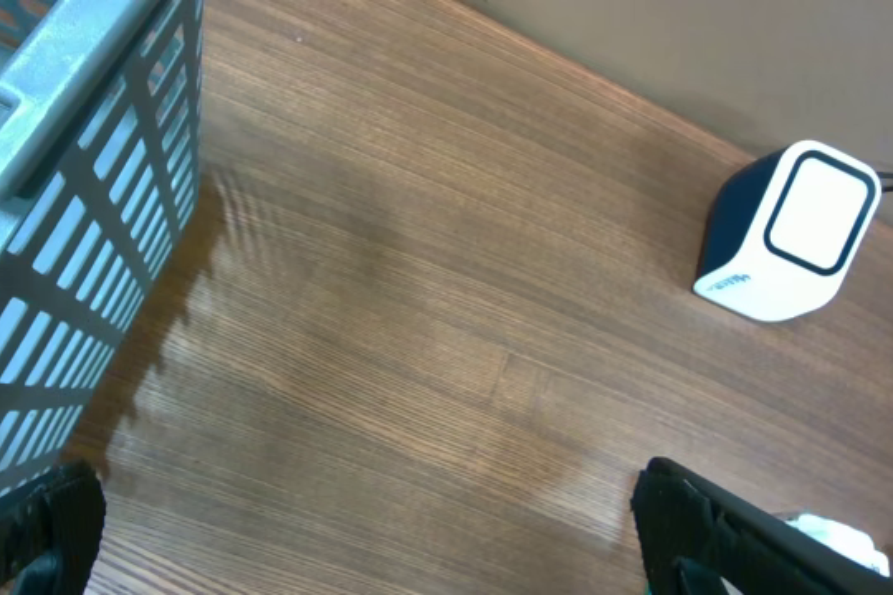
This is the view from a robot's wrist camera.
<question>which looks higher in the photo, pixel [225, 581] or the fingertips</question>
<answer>the fingertips</answer>
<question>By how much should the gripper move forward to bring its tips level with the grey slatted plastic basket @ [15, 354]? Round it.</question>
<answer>7 centimeters</answer>
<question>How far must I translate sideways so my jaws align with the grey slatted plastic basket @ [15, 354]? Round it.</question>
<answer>11 centimeters to the left</answer>
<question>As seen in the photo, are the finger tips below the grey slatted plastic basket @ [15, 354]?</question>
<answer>yes</answer>
